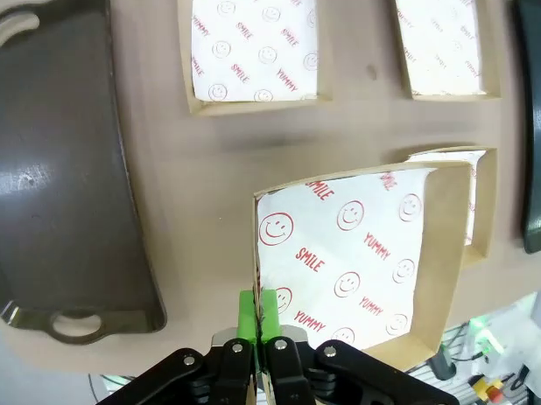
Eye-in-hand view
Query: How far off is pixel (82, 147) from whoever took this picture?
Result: 29.2 cm
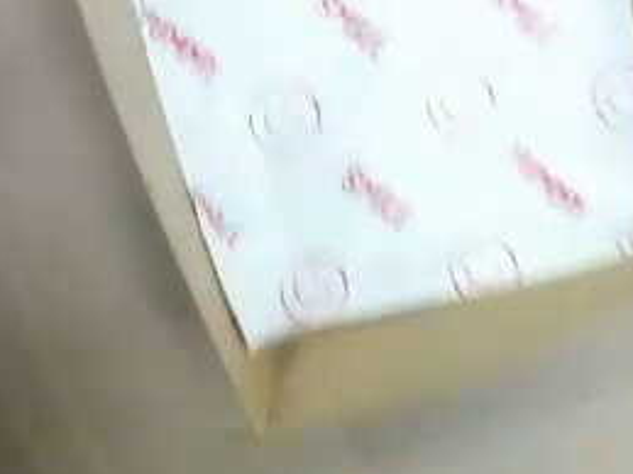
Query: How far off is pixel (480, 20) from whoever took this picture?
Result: 22.1 cm
